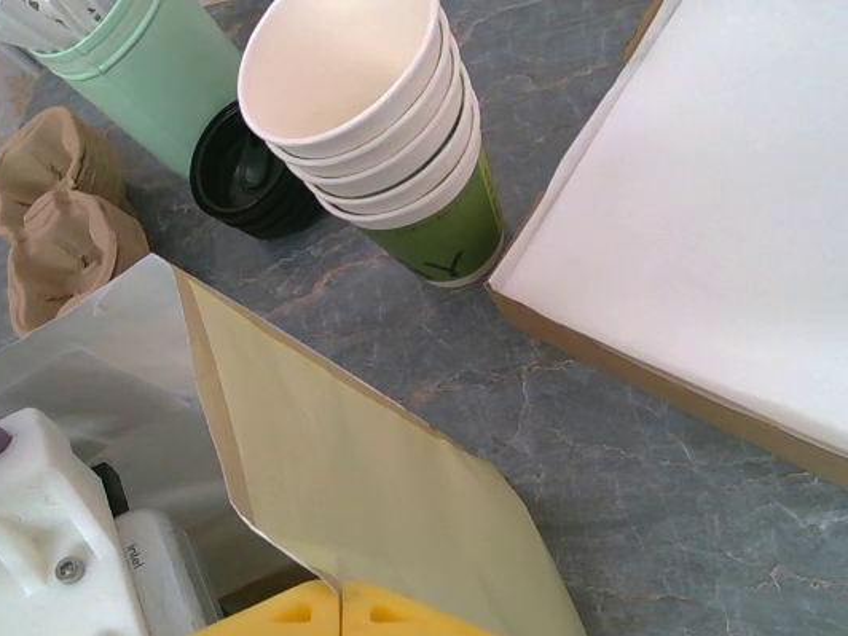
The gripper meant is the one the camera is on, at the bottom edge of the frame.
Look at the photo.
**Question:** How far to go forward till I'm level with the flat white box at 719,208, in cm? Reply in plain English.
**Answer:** In the pointing direction, the distance still to close between the jaws and the flat white box at 719,208 is 22.1 centimeters.

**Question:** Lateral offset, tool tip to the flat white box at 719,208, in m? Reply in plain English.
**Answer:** The lateral shift required before the jaws line up with the flat white box at 719,208 is 0.172 meters to the right.

